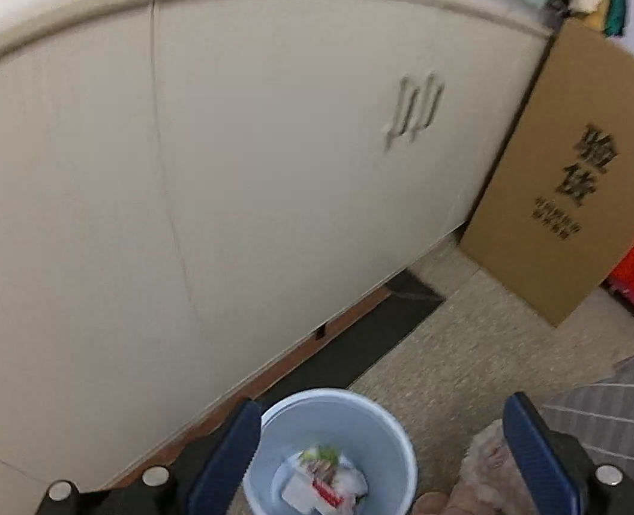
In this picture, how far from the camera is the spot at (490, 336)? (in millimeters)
About 943 millimetres
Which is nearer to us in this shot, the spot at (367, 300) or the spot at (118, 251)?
The spot at (118, 251)
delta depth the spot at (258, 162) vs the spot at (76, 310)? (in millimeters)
About 77 millimetres
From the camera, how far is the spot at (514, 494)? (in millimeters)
About 403 millimetres
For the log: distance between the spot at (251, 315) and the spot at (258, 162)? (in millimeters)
About 282 millimetres
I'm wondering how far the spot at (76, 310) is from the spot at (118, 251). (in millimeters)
About 81 millimetres
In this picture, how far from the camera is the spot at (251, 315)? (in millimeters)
About 600 millimetres
